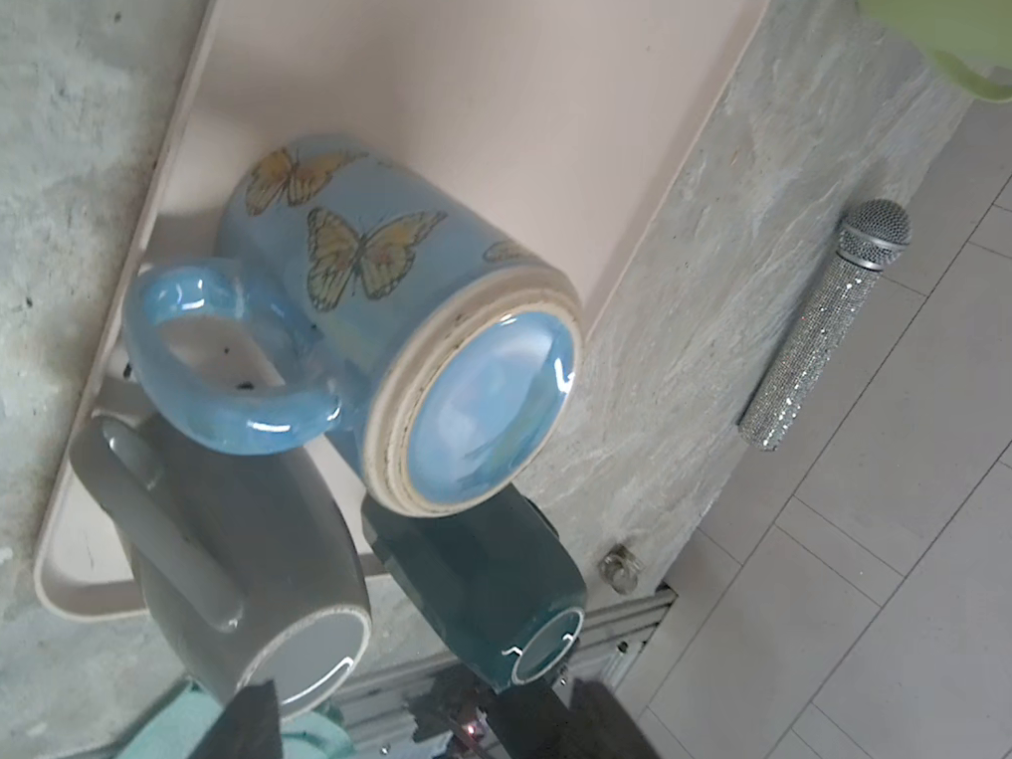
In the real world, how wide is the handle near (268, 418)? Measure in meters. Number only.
0.050
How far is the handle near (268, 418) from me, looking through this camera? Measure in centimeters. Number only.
18.4
